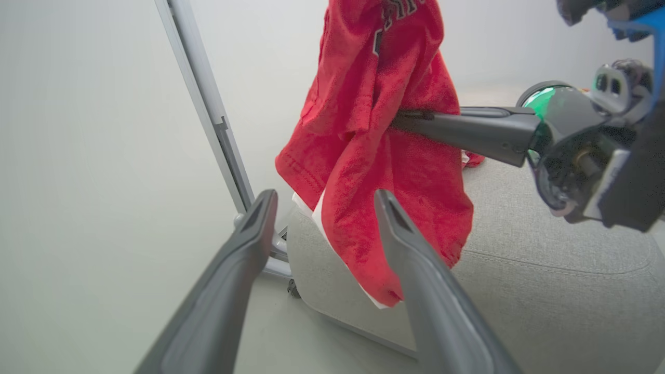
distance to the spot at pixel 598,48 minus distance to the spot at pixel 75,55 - 19.4 inches
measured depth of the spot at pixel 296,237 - 19.5 inches
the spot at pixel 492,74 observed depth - 42.1 inches
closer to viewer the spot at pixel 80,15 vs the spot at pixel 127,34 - The spot at pixel 80,15
